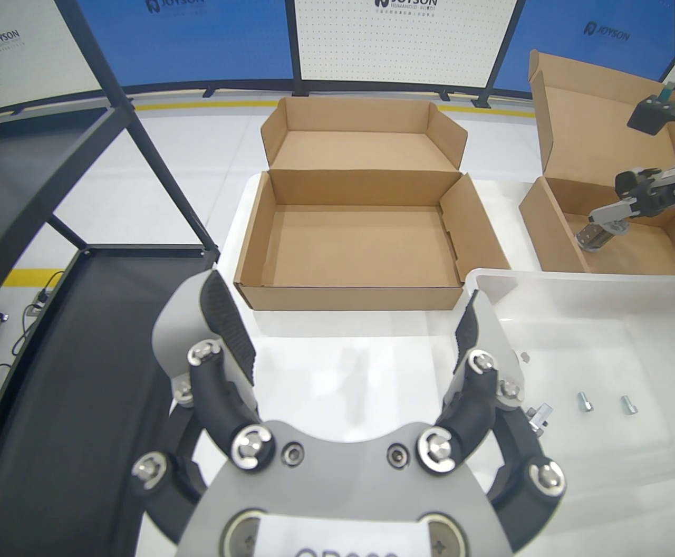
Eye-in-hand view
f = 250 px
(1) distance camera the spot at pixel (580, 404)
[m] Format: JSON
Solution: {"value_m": 0.277}
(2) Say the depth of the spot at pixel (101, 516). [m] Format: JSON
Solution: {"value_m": 0.314}
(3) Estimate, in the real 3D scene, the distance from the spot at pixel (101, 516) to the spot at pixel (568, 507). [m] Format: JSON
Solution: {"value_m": 0.586}
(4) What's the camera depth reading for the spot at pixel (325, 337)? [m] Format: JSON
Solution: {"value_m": 0.310}
